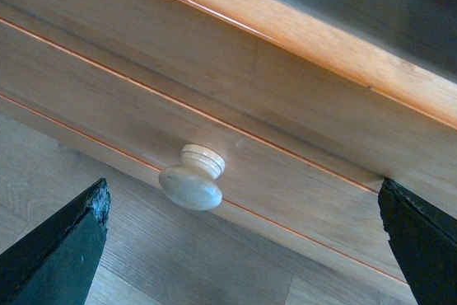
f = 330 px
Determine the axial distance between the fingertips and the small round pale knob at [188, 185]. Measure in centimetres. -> 0.5
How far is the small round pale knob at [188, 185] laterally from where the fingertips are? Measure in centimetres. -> 1.5 to the left
